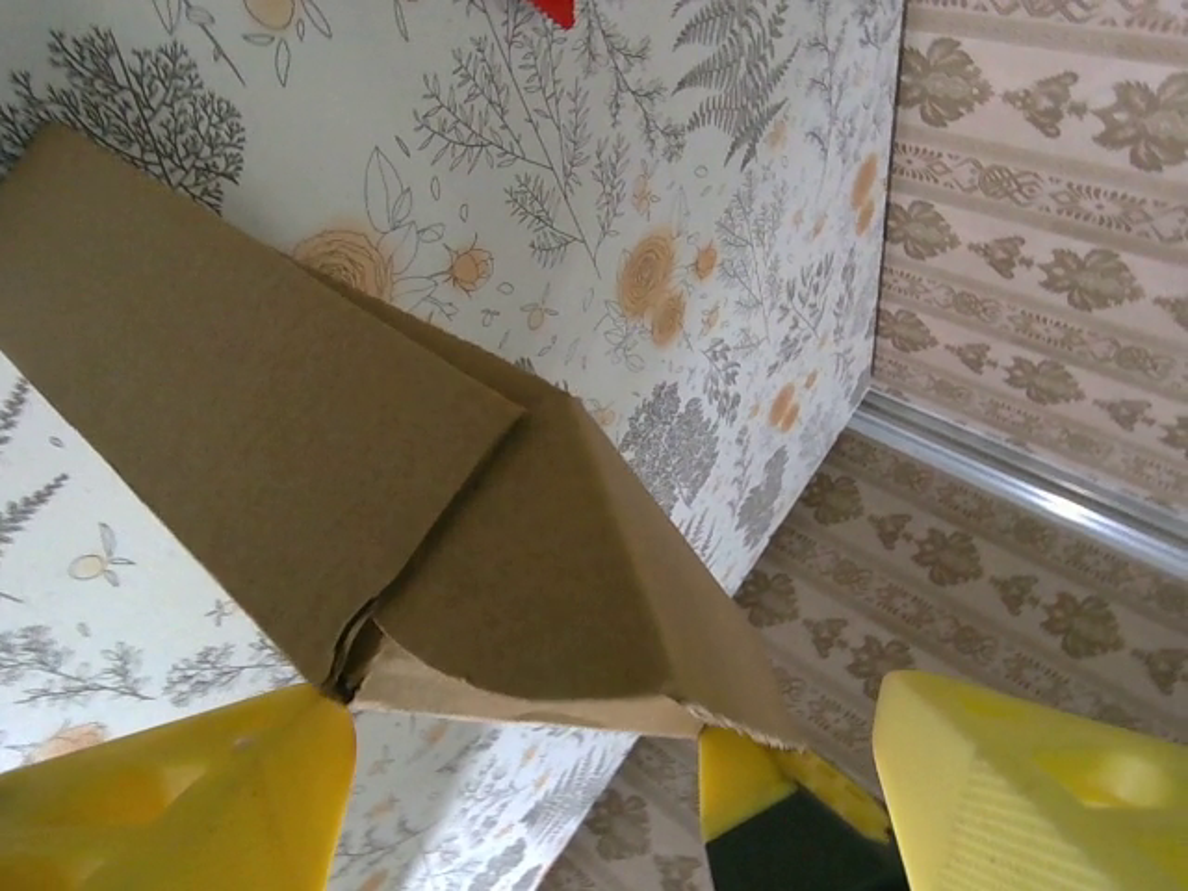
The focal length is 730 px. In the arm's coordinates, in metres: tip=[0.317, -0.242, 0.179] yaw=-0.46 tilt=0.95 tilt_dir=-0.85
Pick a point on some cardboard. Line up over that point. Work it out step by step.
Cardboard: at (418, 515)
Where the gripper would land: (57, 309)
Error right in the picture ≈ -0.003 m
Error up in the picture ≈ 0.023 m (measured in the arm's xy plane; from this camera angle, the point appears below the landing spot)
Picture right, in the arm's axes = (cos(yaw), sin(yaw)) = (cos(-0.46), sin(-0.46)) = (0.896, -0.444)
Picture up, in the arm's axes = (-sin(yaw), cos(yaw)) = (0.444, 0.896)
Move = error right × picture right + error up × picture up = -0.003 × (0.896, -0.444) + 0.023 × (0.444, 0.896) = (0.008, 0.022) m
Goal = tip + move = (0.317, -0.242) + (0.008, 0.022) = (0.325, -0.220) m
Distance to move = √(0.008² + 0.022²) = 0.023 m
Lined up to begin with (within 0.02 m)? 0.023 ≥ 0.02, so no
